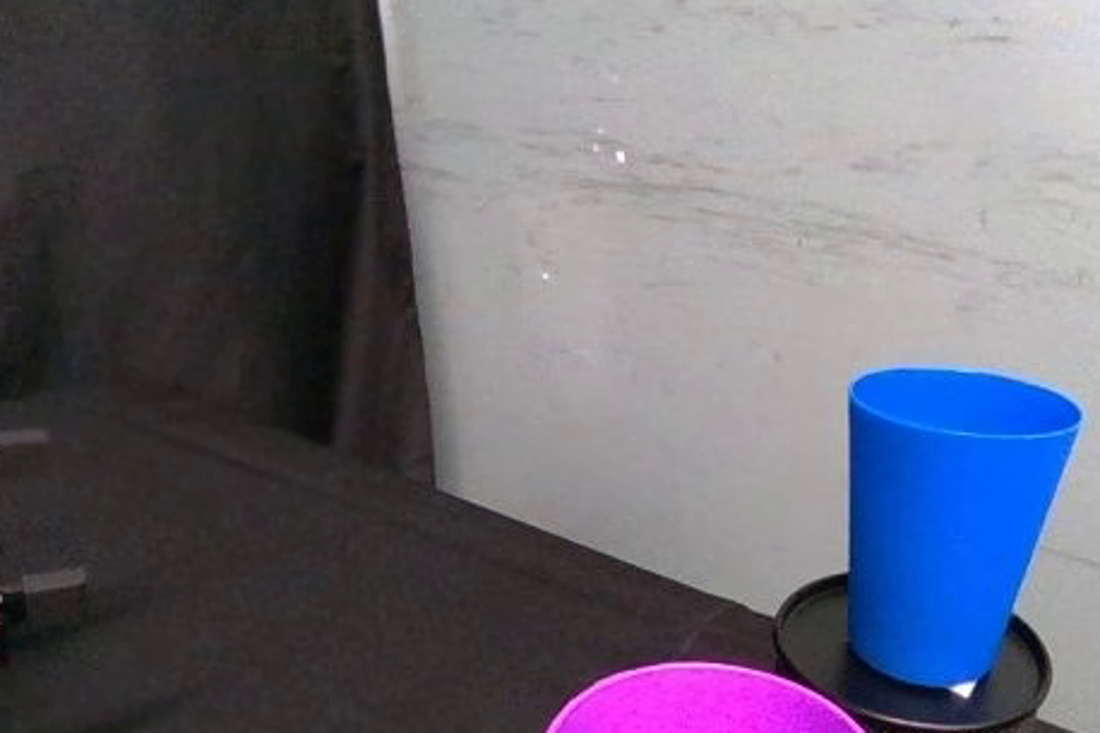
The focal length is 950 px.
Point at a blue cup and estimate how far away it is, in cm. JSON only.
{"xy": [959, 453], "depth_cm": 24.1}
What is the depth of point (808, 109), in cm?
67.5
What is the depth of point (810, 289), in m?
0.72
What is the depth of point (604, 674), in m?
0.44
